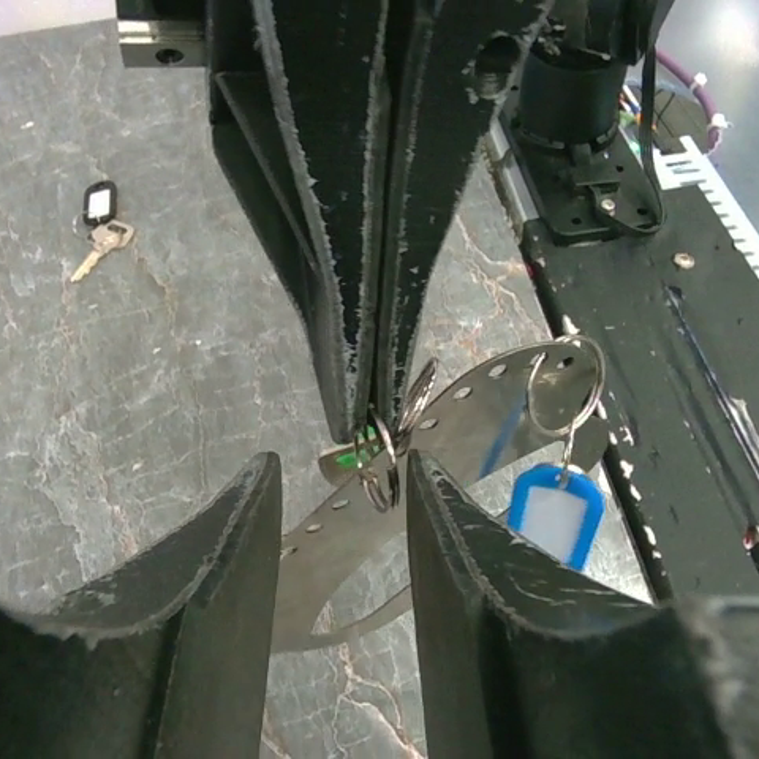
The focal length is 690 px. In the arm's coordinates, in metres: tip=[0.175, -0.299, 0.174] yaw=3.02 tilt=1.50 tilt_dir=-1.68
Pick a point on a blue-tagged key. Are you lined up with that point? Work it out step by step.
Blue-tagged key: pixel (555, 509)
Where the gripper would land if lowered vertically: (348, 491)
Gap right in the image ≈ 0.048 m
Gap up in the image ≈ -0.002 m
Image right, in the arm's axes = (cos(yaw), sin(yaw)) = (cos(3.02), sin(3.02)) = (-0.993, 0.121)
Image up, in the arm's axes = (-sin(yaw), cos(yaw)) = (-0.121, -0.993)
Move = gap right * image right + gap up * image up = 0.048 * (-0.993, 0.121) + (-0.002) * (-0.121, -0.993) = (-0.047, 0.008) m
New position = tip + move = (0.175, -0.299) + (-0.047, 0.008) = (0.128, -0.291) m
Length of the move = sqrt((-0.047)^2 + 0.008^2) = 0.048 m
Lined up (within 0.02 m)? 0.048 >= 0.02, so no
